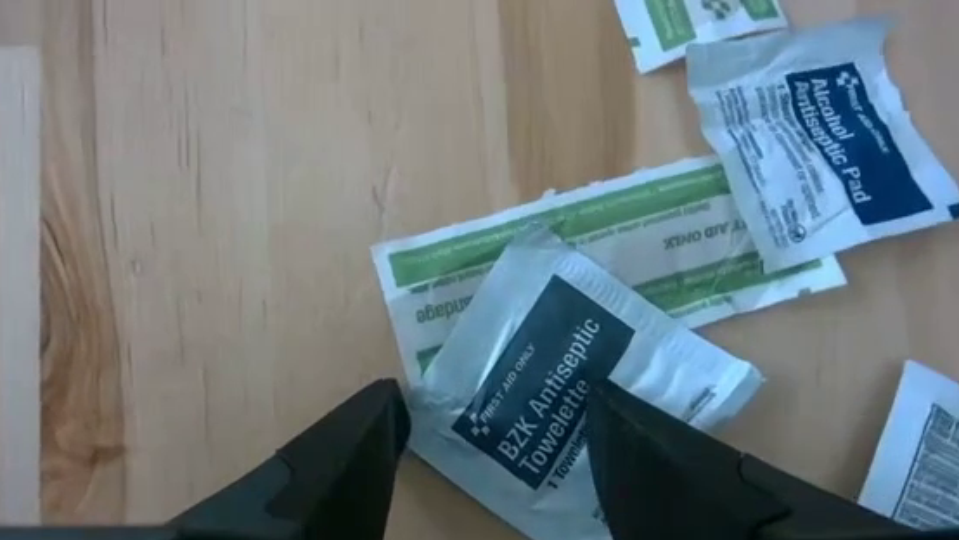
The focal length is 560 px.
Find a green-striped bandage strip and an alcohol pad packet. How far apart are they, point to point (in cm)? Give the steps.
Green-striped bandage strip: pixel (620, 243), depth ≈ 11.7 cm
Alcohol pad packet: pixel (812, 128), depth ≈ 11.9 cm
Offset in the image plane ≈ 4.9 cm
Depth offset = 11.9 - 11.7 = 0.2 cm
Distance = √(offset in the image plane² + depth offset²) = √(4.9² + 0.2²) = 4.9 cm
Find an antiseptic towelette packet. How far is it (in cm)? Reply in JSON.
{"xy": [551, 397], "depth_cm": 11.0}
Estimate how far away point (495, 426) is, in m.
0.11
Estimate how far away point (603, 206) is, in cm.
11.7
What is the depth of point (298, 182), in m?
0.12
